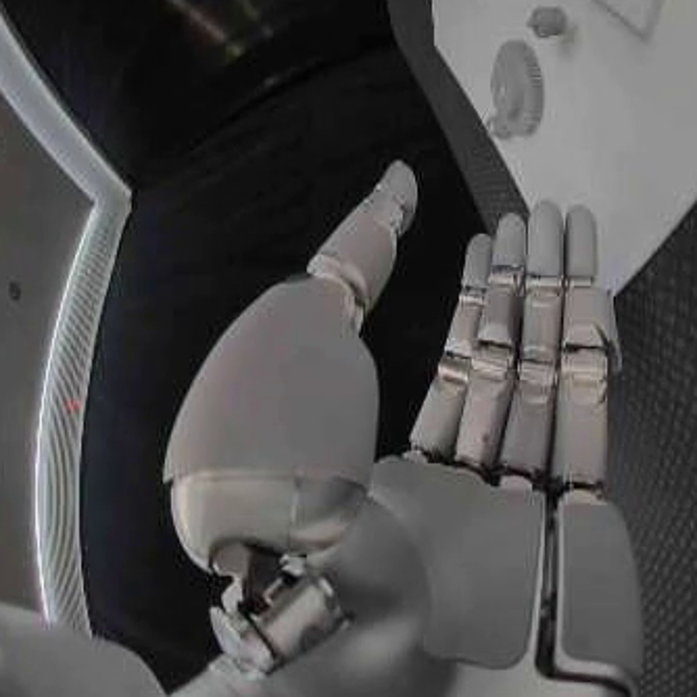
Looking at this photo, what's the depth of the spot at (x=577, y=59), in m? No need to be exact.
About 0.09 m from the camera.
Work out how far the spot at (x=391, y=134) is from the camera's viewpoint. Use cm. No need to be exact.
Depth: 77 cm.
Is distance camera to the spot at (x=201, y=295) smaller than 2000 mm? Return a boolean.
True
